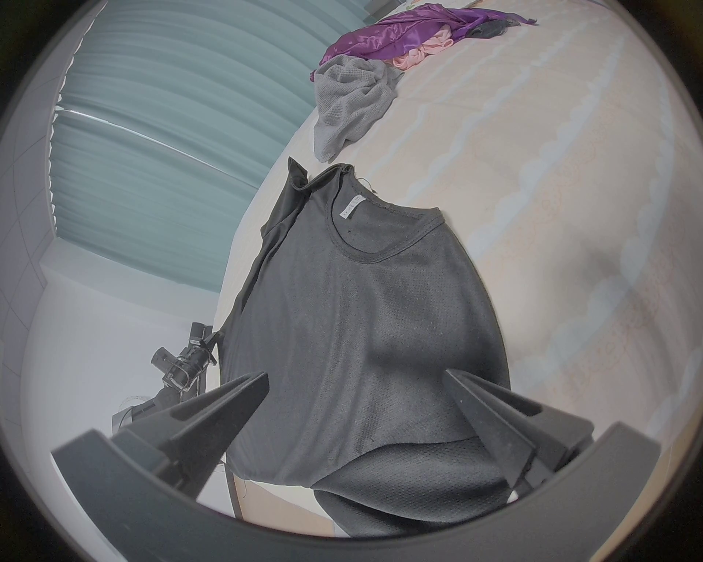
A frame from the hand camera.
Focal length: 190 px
Input: For my depth test, please say which of pixel (342, 291) and pixel (340, 198) is the farther object.
Output: pixel (340, 198)
Input: For my depth test, please say which of pixel (493, 136) and pixel (359, 163) is the farther object.
Output: pixel (359, 163)
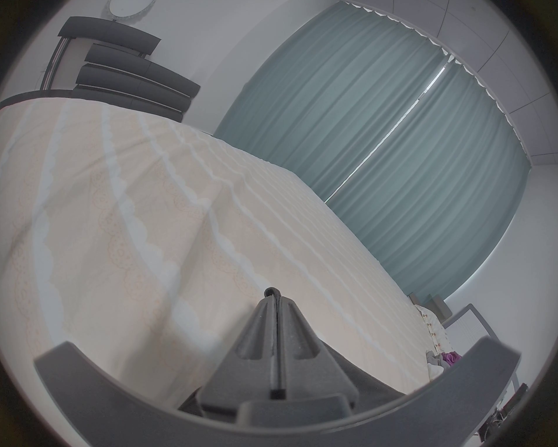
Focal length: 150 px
Input: For my depth test, please say which of pixel (168, 309) and pixel (355, 298) is the farther object.
Output: pixel (355, 298)
Input: For my depth test, please say which of pixel (397, 326) and pixel (206, 218) is the farther object.
Output: pixel (397, 326)
